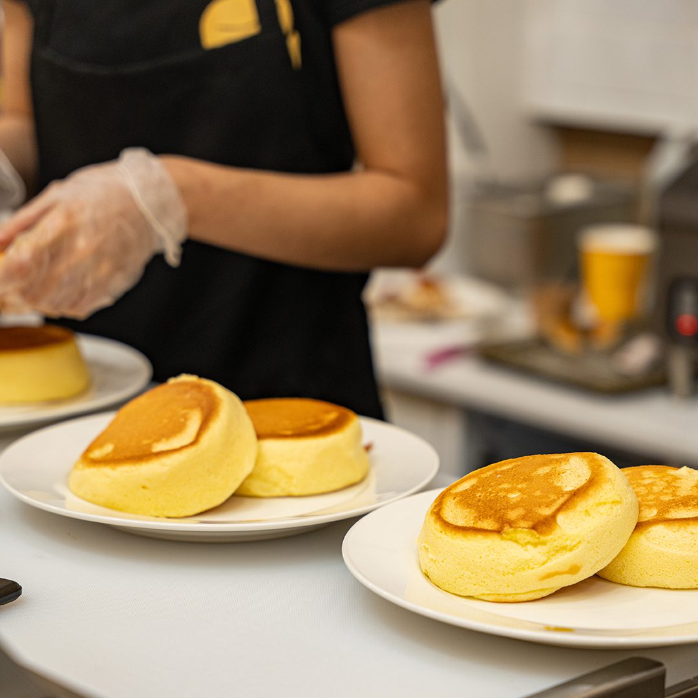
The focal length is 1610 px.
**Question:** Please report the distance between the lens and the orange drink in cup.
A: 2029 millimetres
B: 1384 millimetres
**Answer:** A

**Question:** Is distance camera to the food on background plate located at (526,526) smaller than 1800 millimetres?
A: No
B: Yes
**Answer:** B

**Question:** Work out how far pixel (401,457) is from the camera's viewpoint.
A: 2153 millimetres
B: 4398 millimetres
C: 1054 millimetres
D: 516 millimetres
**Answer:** C

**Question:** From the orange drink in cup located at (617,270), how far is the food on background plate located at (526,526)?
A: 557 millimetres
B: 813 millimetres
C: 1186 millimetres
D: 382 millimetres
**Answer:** C

